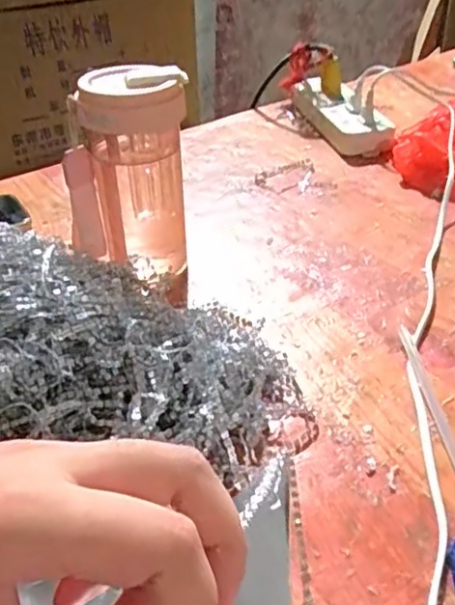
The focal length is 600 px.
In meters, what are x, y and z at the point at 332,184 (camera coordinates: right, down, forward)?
(0.121, -0.135, 0.683)

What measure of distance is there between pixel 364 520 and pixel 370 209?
37.5cm

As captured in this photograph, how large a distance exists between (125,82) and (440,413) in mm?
332

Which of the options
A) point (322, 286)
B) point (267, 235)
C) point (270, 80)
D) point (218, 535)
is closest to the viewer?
point (218, 535)

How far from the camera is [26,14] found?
157.9 cm

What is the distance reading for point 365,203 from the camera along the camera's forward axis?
0.64m

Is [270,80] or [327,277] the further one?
[270,80]

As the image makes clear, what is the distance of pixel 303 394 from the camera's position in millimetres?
415

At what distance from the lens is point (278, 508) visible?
0.858 ft

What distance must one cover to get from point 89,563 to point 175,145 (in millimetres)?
395

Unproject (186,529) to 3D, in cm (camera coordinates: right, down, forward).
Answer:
(-1.1, 6.0, 15.8)

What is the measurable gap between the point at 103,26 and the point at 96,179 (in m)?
1.36

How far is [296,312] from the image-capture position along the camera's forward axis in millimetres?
495

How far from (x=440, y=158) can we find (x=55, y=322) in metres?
0.46

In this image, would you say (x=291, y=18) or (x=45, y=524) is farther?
(x=291, y=18)

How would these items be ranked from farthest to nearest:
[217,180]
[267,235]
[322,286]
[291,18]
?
[291,18], [217,180], [267,235], [322,286]

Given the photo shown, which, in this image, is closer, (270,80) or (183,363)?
(183,363)

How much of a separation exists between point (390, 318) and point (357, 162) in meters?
0.31

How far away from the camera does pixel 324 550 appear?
32.1 cm

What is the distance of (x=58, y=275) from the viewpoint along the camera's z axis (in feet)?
1.34

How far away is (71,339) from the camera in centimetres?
38.5

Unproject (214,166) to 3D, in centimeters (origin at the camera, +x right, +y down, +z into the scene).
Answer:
(-1.6, -17.2, 75.6)

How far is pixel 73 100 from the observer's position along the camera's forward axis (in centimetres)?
45.2
